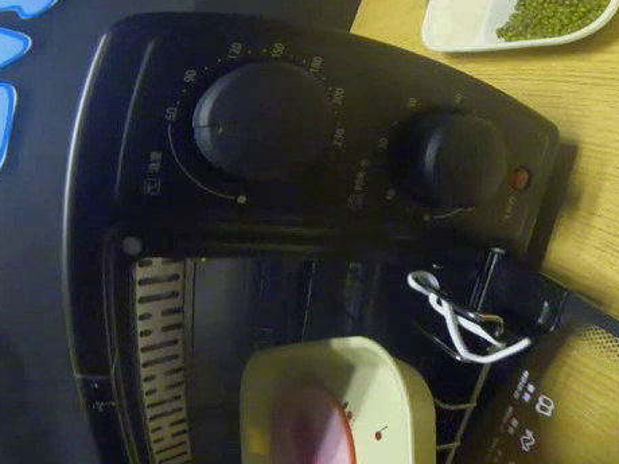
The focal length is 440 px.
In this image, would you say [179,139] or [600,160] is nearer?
[179,139]

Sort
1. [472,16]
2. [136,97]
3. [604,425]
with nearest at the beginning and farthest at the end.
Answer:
1. [136,97]
2. [604,425]
3. [472,16]

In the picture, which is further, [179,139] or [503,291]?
[503,291]

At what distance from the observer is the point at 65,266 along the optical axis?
11.0cm

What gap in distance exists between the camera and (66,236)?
108mm

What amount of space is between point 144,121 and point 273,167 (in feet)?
0.128

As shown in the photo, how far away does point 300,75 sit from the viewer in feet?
0.351

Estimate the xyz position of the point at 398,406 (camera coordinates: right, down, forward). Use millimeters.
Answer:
(29, 66, 131)

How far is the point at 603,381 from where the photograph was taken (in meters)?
0.140

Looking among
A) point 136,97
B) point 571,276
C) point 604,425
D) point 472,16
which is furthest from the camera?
point 472,16

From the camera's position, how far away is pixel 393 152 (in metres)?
0.136

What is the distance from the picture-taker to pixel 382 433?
13.5cm

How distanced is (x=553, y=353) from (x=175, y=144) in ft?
0.580

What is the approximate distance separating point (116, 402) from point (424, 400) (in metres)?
0.104

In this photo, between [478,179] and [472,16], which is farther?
[472,16]

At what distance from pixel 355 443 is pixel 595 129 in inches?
7.39

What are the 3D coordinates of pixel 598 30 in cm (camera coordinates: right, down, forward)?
(12.0, -12.0, 14.9)

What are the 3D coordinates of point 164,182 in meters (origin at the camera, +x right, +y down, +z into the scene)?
(-0.040, -0.017, 0.114)

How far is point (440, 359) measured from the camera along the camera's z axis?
161 mm

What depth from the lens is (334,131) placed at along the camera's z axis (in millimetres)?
127

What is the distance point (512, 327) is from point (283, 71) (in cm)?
12.5

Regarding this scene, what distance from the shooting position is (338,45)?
0.120 m

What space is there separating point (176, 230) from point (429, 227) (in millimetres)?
86
